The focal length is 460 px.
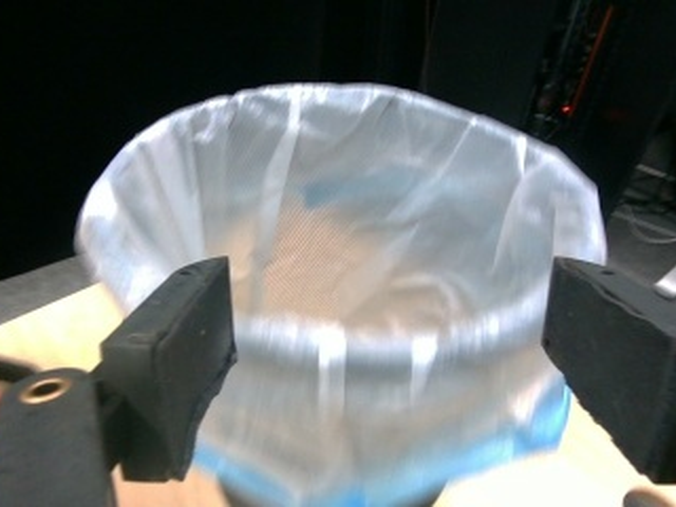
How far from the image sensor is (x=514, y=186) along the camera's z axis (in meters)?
0.269

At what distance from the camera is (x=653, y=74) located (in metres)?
1.362

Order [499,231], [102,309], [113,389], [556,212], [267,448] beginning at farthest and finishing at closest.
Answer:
[102,309] → [499,231] → [556,212] → [267,448] → [113,389]

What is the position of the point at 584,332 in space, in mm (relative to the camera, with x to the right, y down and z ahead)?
(45, 15, 83)

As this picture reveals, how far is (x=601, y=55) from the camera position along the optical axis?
1.685m

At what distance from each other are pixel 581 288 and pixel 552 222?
17.4 cm

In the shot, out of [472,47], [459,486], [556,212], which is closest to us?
[556,212]

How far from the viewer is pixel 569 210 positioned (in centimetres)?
22.7

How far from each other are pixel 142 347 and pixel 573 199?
22.3 centimetres

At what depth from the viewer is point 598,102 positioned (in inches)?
66.67

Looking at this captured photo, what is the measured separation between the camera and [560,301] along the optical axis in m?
0.090

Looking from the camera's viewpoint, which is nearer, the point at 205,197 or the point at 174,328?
the point at 174,328

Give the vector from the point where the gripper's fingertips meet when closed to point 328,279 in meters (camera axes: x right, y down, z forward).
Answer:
(-0.019, 0.016, 0.280)

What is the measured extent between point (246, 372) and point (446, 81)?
157.9 centimetres

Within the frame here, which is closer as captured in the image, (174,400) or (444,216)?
(174,400)

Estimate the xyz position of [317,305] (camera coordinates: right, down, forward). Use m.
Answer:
(-0.017, 0.045, 0.402)

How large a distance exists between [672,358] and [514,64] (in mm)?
1691

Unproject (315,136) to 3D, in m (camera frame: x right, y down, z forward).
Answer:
(-0.015, -0.081, 0.319)

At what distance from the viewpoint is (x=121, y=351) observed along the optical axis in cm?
6.6

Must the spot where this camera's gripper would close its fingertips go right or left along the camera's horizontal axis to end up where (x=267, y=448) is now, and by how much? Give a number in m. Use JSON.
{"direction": "left", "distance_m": 0.037}

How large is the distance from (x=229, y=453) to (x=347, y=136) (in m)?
0.219

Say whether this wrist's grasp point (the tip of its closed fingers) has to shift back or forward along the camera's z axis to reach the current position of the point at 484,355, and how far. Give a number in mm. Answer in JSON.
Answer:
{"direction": "forward", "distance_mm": 37}

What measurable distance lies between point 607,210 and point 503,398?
1658 millimetres

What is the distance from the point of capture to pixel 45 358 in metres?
0.461

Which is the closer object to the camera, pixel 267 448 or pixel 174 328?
pixel 174 328

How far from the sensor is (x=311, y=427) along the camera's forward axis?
0.150 metres

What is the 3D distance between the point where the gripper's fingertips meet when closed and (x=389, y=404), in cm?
5.2
